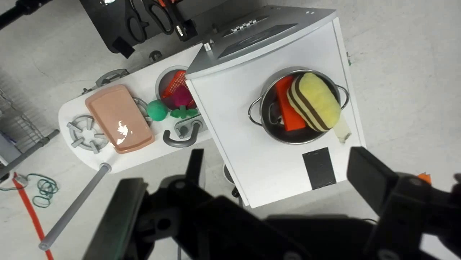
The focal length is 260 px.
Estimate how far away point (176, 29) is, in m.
0.493
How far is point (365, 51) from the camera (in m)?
1.214
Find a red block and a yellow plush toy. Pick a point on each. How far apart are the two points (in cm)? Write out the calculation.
Red block: pixel (288, 113), depth: about 42.4 cm
Yellow plush toy: pixel (319, 101), depth: about 37.5 cm
Gap in the image plane: about 3.6 cm
Depth gap = 42.4 - 37.5 = 4.9 cm
Total distance = sqrt(gap in the image plane^2 + depth gap^2) = sqrt(3.6^2 + 4.9^2) = 6.1 cm
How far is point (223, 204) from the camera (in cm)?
9.4
